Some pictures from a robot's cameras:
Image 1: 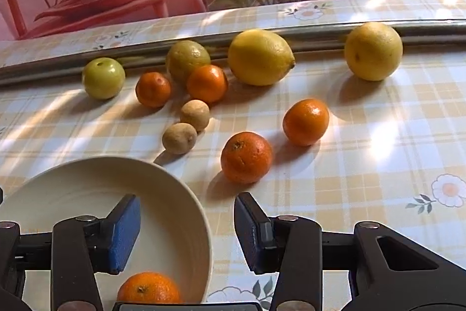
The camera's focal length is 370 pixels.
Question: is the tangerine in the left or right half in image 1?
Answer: Left.

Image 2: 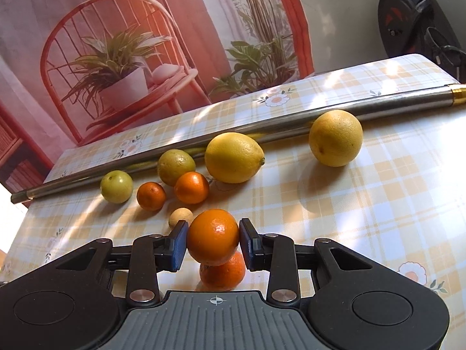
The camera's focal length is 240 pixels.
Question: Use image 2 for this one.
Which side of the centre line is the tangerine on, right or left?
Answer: Left.

